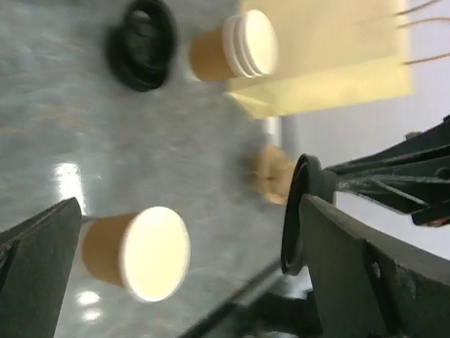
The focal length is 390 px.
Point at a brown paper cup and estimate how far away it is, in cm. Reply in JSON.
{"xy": [136, 252], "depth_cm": 34.3}
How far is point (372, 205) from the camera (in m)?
0.869
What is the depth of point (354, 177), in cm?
28.4
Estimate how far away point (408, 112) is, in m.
0.801
